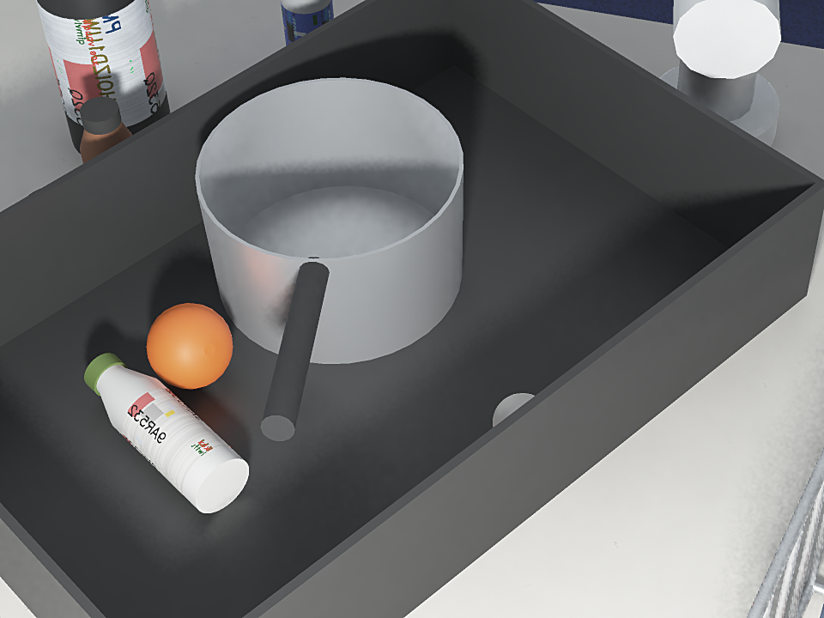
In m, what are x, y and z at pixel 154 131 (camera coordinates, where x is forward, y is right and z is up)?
(1.286, -0.196, 0.135)

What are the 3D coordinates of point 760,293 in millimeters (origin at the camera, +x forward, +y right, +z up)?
(1239, 256, 11)

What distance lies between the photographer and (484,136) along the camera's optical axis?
143.8 centimetres

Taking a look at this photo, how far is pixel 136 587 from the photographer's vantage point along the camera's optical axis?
3.758 ft

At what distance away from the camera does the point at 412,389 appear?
1.253m

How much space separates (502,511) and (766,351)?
0.264 metres

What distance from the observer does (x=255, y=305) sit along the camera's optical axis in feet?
4.099

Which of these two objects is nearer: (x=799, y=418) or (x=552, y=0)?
(x=799, y=418)

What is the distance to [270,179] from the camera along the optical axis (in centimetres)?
136.8

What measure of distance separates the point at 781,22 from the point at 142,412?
1983 millimetres

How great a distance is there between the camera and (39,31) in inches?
61.62

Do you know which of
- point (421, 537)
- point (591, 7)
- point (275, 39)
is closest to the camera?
point (421, 537)

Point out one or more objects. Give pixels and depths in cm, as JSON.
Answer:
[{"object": "pot", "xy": [332, 203], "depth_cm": 138.4}]

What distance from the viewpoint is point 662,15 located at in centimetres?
292.9

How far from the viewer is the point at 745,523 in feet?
3.820

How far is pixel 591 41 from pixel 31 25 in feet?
1.819

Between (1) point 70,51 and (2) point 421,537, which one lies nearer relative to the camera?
(2) point 421,537

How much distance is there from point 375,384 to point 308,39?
293mm
